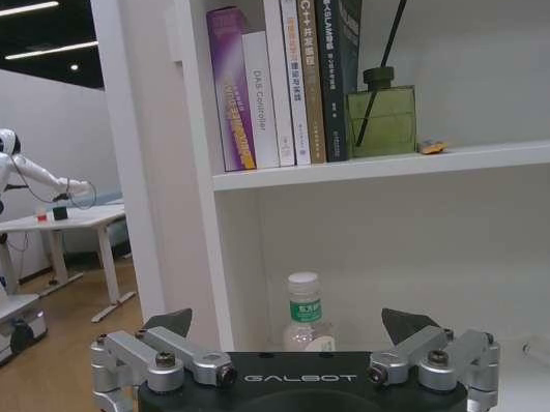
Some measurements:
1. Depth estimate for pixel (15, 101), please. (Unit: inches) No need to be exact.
162in
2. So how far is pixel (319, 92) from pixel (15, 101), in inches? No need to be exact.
181in
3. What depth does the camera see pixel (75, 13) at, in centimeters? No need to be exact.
541cm
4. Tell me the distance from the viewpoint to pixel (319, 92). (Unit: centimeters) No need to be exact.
50cm
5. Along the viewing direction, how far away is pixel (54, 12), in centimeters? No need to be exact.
541cm
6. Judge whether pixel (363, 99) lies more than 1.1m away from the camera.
No
